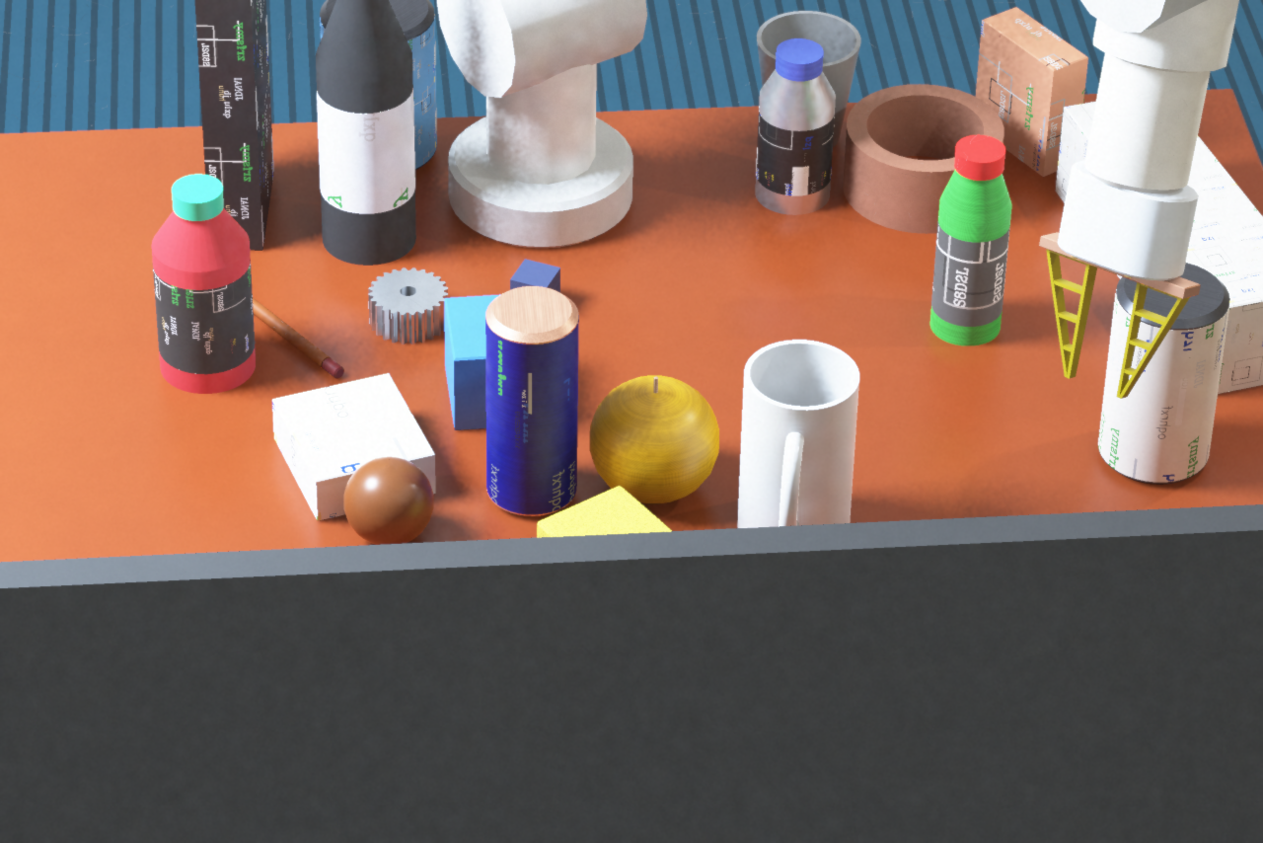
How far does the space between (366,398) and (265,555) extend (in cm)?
41.4

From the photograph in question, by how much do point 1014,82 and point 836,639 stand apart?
27.48 inches

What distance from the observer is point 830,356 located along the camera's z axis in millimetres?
2243

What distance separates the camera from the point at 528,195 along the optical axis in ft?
8.165

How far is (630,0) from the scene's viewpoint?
243.9 centimetres

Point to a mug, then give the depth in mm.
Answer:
(797, 435), 2201 mm

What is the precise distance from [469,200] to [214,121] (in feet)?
0.574

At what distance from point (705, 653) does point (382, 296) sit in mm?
529

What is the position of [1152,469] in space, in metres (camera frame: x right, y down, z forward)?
(0.308, 0.028, 2.314)

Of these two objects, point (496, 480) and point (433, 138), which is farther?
point (433, 138)

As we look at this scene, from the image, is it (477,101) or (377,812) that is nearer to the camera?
(377,812)

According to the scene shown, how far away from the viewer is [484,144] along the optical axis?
2534 mm

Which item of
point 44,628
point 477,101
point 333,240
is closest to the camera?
point 44,628

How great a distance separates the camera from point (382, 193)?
245.4 centimetres

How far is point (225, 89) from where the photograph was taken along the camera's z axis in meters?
2.421

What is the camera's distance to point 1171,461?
231.0 centimetres

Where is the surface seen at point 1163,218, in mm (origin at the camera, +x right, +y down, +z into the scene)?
(274, -104, 2019)

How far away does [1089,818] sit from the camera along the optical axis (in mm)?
2064
